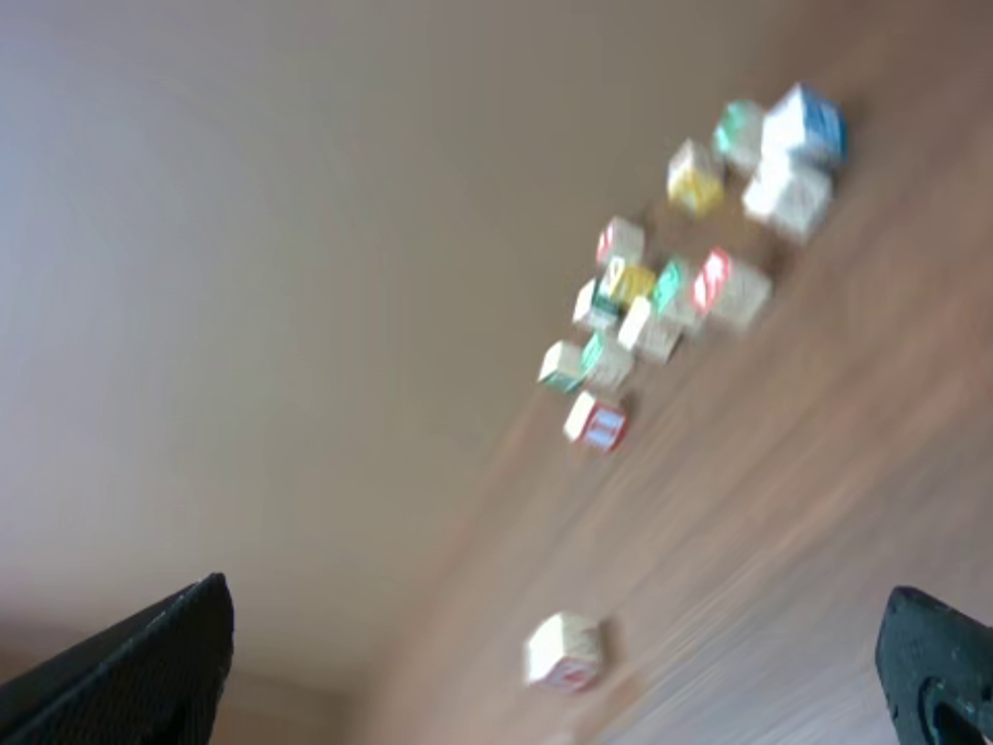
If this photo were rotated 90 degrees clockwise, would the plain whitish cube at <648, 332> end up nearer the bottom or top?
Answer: bottom
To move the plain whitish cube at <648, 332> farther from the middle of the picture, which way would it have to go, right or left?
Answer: right
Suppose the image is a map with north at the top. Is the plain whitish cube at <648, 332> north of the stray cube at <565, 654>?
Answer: yes
